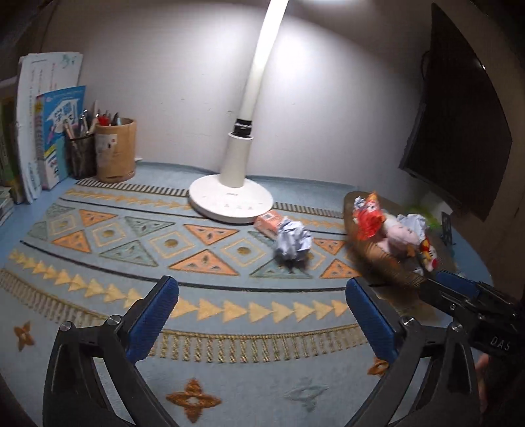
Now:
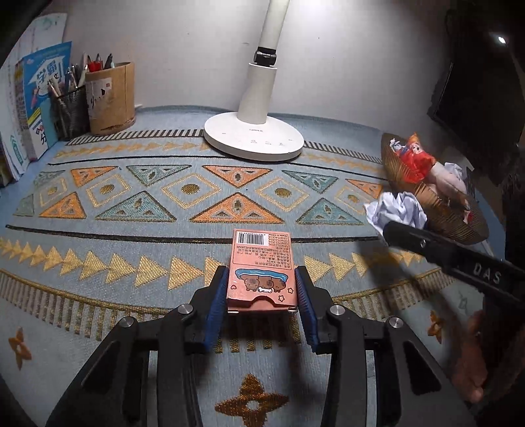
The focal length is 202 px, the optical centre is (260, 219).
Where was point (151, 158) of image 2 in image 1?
[144, 213]
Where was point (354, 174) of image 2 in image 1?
[316, 232]
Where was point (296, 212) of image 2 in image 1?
[251, 267]
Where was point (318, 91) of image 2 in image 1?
[293, 155]
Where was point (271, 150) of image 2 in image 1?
[240, 214]
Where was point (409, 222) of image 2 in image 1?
moved
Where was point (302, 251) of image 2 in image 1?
[249, 298]
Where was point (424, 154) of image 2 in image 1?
[375, 212]
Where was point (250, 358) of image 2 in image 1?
[196, 367]
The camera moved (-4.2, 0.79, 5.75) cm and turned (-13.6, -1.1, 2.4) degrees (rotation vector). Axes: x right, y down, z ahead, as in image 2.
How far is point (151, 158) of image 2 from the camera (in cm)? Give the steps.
Match in image 1: (144, 213)
Lens distortion: too large to triangulate
Estimated depth ~ 22.4 cm
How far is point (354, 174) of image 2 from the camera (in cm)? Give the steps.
Match in image 1: (316, 232)
Lens distortion: too large to triangulate
Estimated depth ~ 29.6 cm
